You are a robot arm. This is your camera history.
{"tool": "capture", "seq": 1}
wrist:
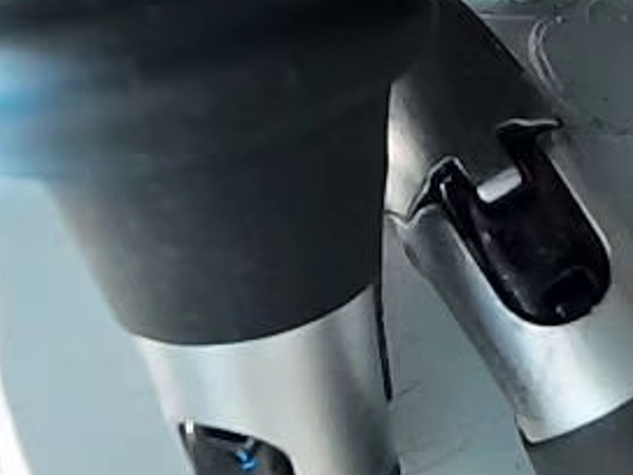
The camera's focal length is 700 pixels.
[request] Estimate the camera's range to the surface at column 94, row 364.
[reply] about 3.2 inches
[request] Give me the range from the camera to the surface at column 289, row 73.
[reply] about 2.0 inches
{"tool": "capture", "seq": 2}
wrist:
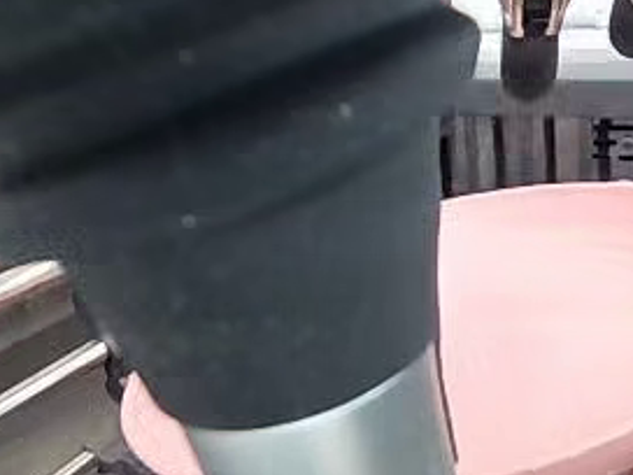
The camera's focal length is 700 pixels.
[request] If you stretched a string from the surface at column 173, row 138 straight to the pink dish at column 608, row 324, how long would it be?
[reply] about 8.6 inches
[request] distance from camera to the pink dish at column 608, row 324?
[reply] about 9.2 inches
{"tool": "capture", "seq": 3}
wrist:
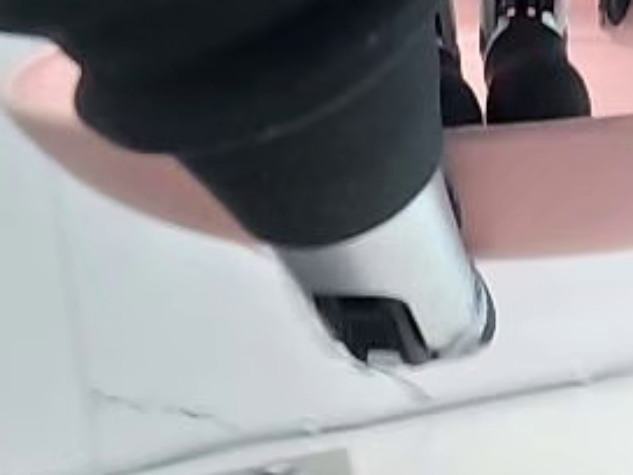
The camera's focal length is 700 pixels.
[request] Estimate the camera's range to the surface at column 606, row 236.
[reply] about 3.7 inches
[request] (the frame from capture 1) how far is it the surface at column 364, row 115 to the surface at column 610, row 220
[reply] about 1.3 inches
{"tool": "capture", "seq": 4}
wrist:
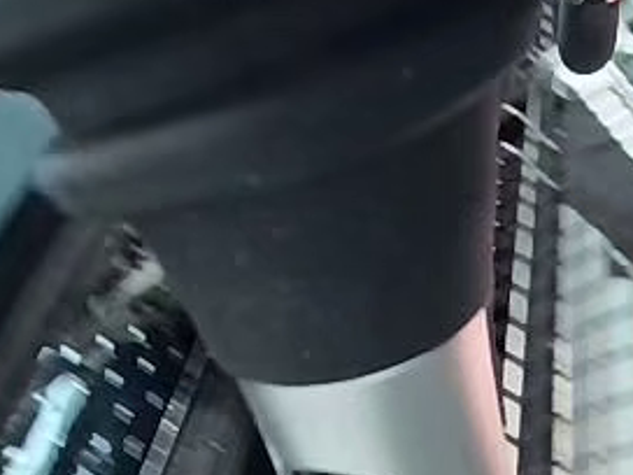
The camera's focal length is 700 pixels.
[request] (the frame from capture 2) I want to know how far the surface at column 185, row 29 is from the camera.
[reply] about 1.9 inches
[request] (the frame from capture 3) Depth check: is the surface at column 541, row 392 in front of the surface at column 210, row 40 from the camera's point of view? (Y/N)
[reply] N
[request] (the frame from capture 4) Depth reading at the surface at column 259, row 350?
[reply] about 2.1 inches
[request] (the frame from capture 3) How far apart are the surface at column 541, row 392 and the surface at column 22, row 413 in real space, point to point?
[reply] about 14.9 inches
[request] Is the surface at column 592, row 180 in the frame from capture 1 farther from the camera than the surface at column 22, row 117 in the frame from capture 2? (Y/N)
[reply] Y
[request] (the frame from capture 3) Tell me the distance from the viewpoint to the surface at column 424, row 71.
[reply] about 2.3 inches
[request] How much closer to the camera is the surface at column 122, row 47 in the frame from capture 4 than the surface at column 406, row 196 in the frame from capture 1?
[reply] 1.2 inches
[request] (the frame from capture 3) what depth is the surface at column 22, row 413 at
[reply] about 20.4 inches
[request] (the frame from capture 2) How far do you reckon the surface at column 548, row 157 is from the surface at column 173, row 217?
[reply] about 12.1 inches
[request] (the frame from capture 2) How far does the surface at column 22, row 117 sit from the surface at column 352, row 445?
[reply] about 1.4 inches
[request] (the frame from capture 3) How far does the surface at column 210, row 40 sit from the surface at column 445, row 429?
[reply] about 19.0 inches
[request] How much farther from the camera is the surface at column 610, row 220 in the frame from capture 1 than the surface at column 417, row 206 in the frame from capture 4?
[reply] 0.9 inches
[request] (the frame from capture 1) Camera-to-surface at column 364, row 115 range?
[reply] about 2.2 inches
